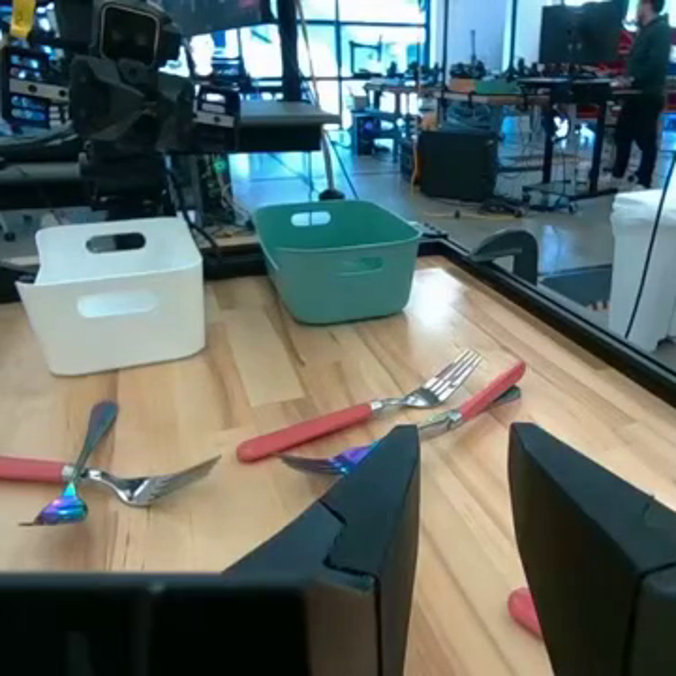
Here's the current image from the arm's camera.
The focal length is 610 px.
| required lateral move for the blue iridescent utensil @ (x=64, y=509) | left |
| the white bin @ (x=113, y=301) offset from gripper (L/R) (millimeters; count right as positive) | -246 |
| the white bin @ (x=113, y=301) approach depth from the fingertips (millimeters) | 359 |
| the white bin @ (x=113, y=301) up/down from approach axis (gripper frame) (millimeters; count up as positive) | -82 |
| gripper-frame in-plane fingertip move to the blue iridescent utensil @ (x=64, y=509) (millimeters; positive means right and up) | (-196, -141) |
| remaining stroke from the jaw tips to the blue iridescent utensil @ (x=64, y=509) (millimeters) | 173 |
